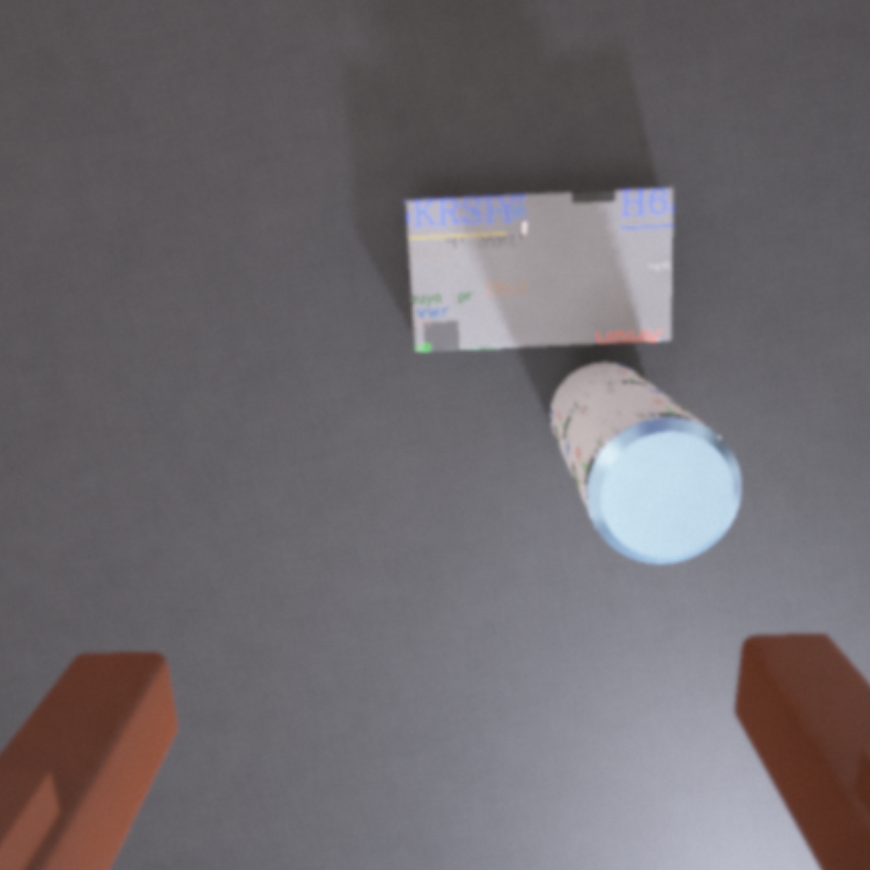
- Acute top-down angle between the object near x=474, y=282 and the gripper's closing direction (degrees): 2
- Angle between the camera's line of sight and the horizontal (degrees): 76
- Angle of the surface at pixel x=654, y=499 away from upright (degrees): 90
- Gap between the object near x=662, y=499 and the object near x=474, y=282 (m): 0.013
